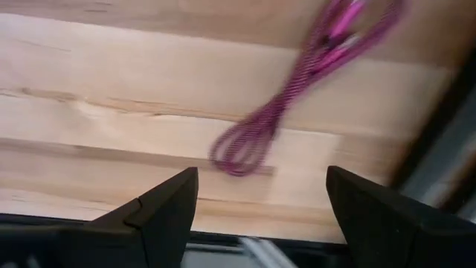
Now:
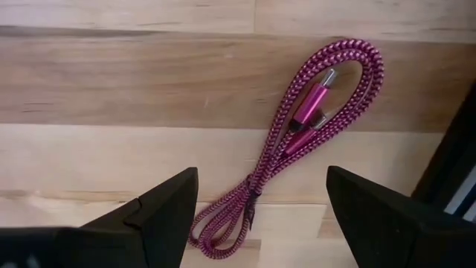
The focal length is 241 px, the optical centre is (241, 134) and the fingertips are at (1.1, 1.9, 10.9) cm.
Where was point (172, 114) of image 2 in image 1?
[218, 26]
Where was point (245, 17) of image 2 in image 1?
out of view
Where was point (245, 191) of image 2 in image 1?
[269, 114]
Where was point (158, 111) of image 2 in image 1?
[206, 22]
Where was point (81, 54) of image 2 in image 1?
out of view
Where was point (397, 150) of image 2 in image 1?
[411, 83]
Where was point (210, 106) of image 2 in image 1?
[252, 21]
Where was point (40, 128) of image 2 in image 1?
[100, 29]
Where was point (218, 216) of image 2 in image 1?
[240, 139]
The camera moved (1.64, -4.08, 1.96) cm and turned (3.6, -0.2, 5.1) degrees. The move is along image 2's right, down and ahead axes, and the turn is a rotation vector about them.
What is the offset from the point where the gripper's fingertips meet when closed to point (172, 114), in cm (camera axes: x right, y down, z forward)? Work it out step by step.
Match in image 1: (218, 26)
Lens distortion: small
With the camera's turn undone = (218, 26) rotated by (-3.6, 0.2, -5.1) degrees = (211, 46)
Parallax in y = 46 - 114 = -68 px
Pixels from centre = 46 - 134 = -88 px
Depth = (focal length * move down - pixels from centre * move ahead) / parallax = (241 * (-4.08) - (-88) * 1.96) / (-68) = (-983.28 - (-172.48)) / (-68) = -810.8 / (-68) = 11.9 cm
Right of the camera = (x - centre x) * depth / focal length = (172 - 241) * 11.9 / 241 = -3.4 cm
Down from the camera = (y - centre y) * depth / focal length = (114 - 134) * 11.9 / 241 = -1.0 cm
Offset = (right, down, depth) - fingertips = (-3.4, -1.0, 11.9) - (1.1, 1.9, 10.9) = (-4.5, -2.9, 1.0) cm
Between the fingers? no
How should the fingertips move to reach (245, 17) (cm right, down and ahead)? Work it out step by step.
Match in image 1: out of view, so can't triangulate
Depth: about 9.5 cm
Right of the camera = (x - centre x) * depth / focal length = (245 - 241) * 9.5 / 241 = 0.2 cm
Down from the camera = (y - centre y) * depth / focal length = (17 - 134) * 9.5 / 241 = -4.6 cm
Offset = (right, down, depth) - fingertips = (0.2, -4.6, 9.5) - (1.1, 1.9, 10.9) = (-0.9, -6.5, -1.4) cm
Between the fingers? no
